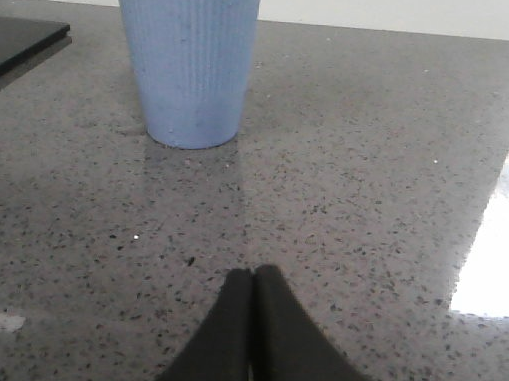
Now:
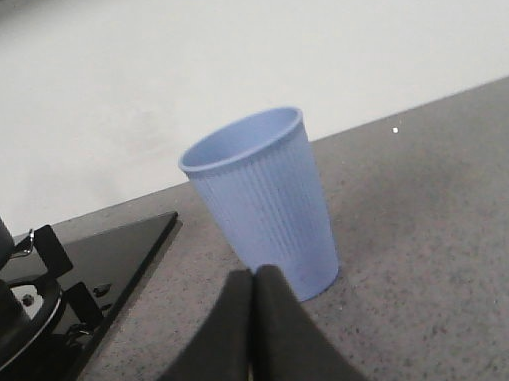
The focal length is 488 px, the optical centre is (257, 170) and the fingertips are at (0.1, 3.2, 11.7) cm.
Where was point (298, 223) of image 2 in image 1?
[219, 61]
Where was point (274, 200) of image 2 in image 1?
[205, 22]
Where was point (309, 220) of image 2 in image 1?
[231, 65]
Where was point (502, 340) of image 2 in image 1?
[377, 234]
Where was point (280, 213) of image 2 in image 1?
[205, 41]
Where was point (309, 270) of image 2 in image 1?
[210, 119]
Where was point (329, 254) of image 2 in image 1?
[234, 113]
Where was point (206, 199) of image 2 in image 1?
out of view
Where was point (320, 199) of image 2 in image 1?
[249, 50]
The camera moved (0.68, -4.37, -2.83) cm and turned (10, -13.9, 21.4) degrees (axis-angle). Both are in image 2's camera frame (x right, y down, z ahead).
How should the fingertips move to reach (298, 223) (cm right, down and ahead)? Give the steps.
In image 1: (219, 61)
Lens distortion: small
Without the rotation = (219, 61) rotated by (-10, 13.9, -21.4) degrees = (314, 145)
Parallax in y = 145 − 223 = -78 px
Pixels from centre = 145 − 170 = -25 px
Depth = (focal length × move down − pixels from centre × move ahead) / parallax = (488 × (-4.37) − (-25) × (-2.83)) / (-78) = (-2132.56 − 70.75) / (-78) = -2203.31 / (-78) = 28.2 cm
Right of the camera = (x − centre x) × depth / focal length = (298 − 257) × 28.2 / 488 = 2.4 cm
Down from the camera = (y − centre y) × depth / focal length = (223 − 170) × 28.2 / 488 = 3.1 cm
From the fingertips = (right, down, depth) − fingertips = (2.4, 3.1, 28.2) − (0.1, 3.2, 11.7) = (2.3, -0.1, 16.5) cm
Between the fingers? no
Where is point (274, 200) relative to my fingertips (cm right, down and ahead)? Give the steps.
In image 1: (205, 22)
Lens distortion: small
Without the rotation = (205, 22) rotated by (-10, 13.9, -21.4) degrees = (288, 117)
Parallax in y = 117 − 200 = -83 px
Pixels from centre = 117 − 170 = -53 px
Depth = (focal length × move down − pixels from centre × move ahead) / parallax = (488 × (-4.37) − (-53) × (-2.83)) / (-83) = (-2132.56 − 149.99) / (-83) = -2282.55 / (-83) = 27.5 cm
Right of the camera = (x − centre x) × depth / focal length = (274 − 257) × 27.5 / 488 = 1.0 cm
Down from the camera = (y − centre y) × depth / focal length = (200 − 170) × 27.5 / 488 = 1.7 cm
From the fingertips = (right, down, depth) − fingertips = (1.0, 1.7, 27.5) − (0.1, 3.2, 11.7) = (0.9, -1.5, 15.8) cm
Between the fingers? no
